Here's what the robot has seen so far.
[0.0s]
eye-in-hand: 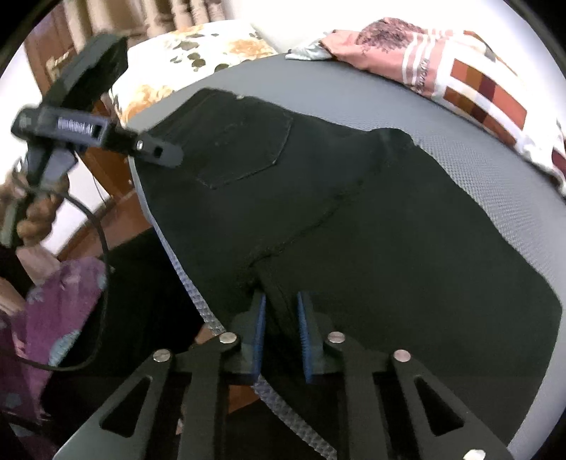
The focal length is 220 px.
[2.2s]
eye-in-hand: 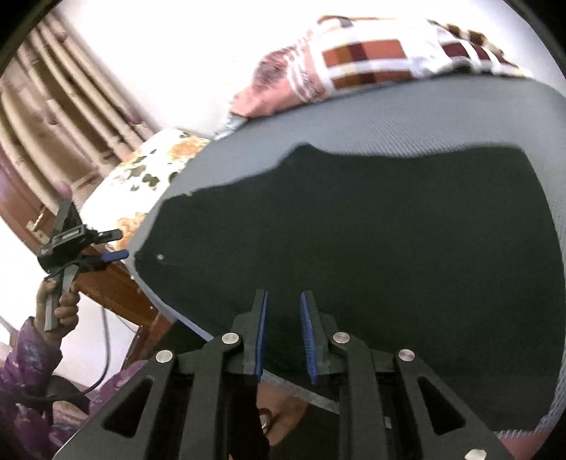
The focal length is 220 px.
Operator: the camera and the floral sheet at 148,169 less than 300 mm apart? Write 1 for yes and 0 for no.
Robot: 0
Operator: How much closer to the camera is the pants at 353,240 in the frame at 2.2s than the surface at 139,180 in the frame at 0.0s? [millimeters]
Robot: 57
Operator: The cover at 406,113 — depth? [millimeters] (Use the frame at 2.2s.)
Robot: 235
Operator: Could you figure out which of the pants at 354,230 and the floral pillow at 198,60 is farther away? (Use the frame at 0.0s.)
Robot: floral pillow
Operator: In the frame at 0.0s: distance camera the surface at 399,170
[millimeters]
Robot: 154
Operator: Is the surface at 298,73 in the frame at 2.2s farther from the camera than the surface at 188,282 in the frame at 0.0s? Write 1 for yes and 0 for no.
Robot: 1
